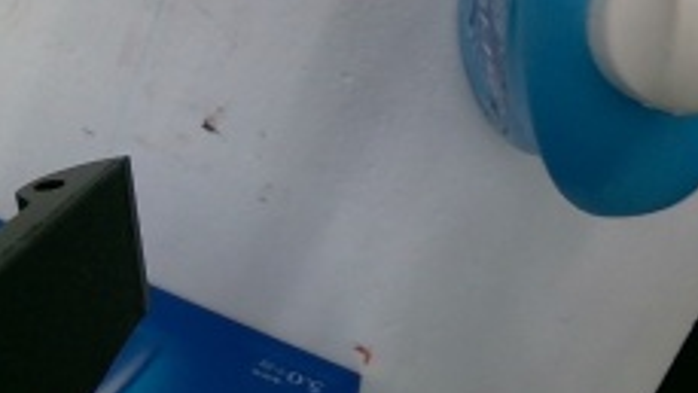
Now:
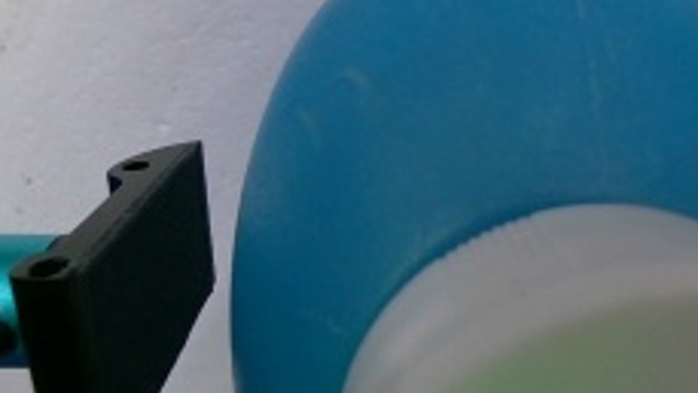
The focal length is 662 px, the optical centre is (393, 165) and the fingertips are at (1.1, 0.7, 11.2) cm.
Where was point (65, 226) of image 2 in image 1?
[289, 164]
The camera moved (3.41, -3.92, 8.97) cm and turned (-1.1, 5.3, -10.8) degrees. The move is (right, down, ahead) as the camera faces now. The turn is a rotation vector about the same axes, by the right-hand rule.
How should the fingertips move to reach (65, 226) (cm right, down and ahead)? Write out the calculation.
Match in image 1: (289, 164)
Lens distortion: small
Without the rotation = (289, 164) rotated by (1.1, -5.3, 10.8) degrees = (229, 126)
Shift in x = 229 − 65 = 164 px
Pixels from centre = 229 − 393 = -164 px
Depth = (focal length × move right − pixels from centre × move ahead) ÷ shift = (662 × 3.41 − (-164) × 8.97) ÷ 164 = (2257.42 − (-1471.08)) ÷ 164 = 3728.5 ÷ 164 = 22.7 cm
Right of the camera = (x − centre x) × depth ÷ focal length = (65 − 393) × 22.7 ÷ 662 = -11.2 cm
Down from the camera = (y − centre y) × depth ÷ focal length = (226 − 165) × 22.7 ÷ 662 = 2.1 cm
Offset = (right, down, depth) − fingertips = (-11.2, 2.1, 22.7) − (1.1, 0.7, 11.2) = (-12.3, 1.4, 11.5) cm
Between the fingers? no
